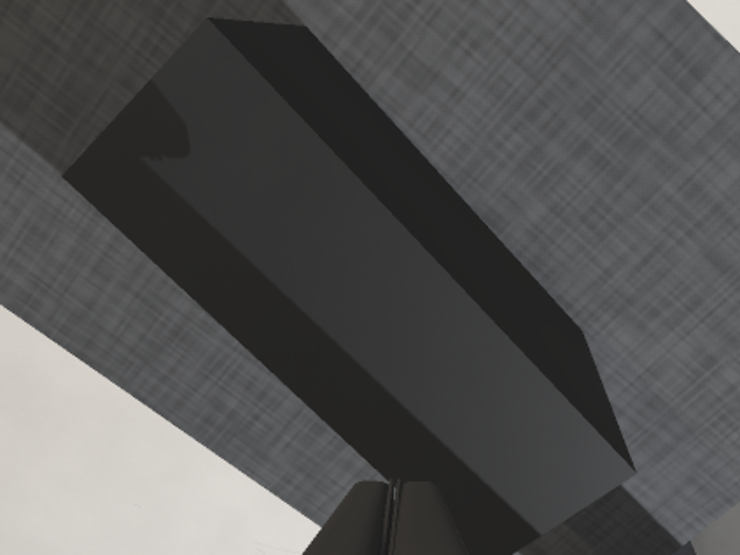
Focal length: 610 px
The lateral and vertical move bringing the gripper in line with the block is 0.011 m to the left and 0.027 m up.
The lateral and vertical move bringing the gripper in line with pixel <270, 520> is 0.069 m to the left and 0.125 m down.
